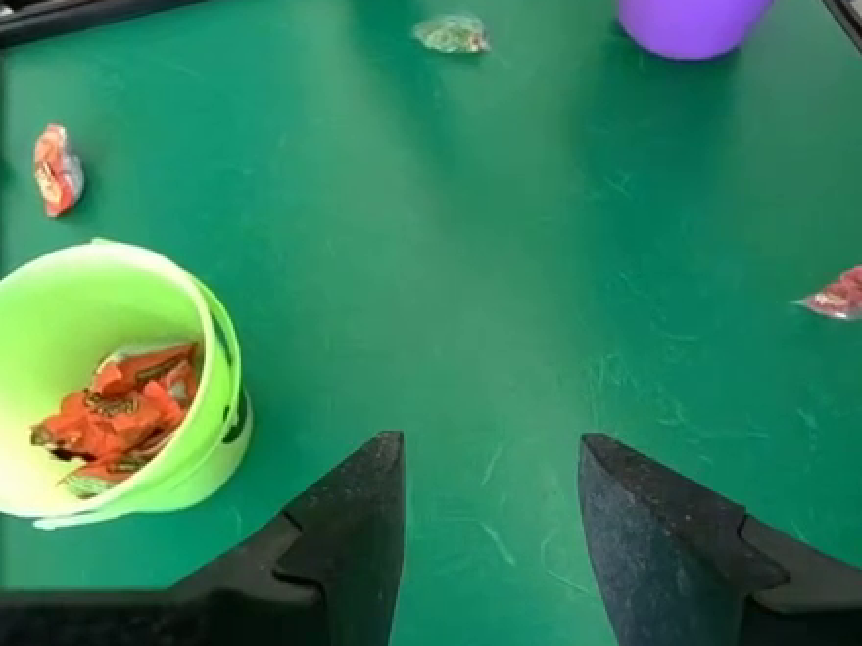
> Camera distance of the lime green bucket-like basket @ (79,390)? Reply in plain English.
The distance from the camera to the lime green bucket-like basket @ (79,390) is 0.403 m.
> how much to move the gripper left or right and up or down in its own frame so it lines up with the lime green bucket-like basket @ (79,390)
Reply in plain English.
The in-plane displacement from the gripper axis to the lime green bucket-like basket @ (79,390) amounts to 0.240 m left and 0.107 m down.
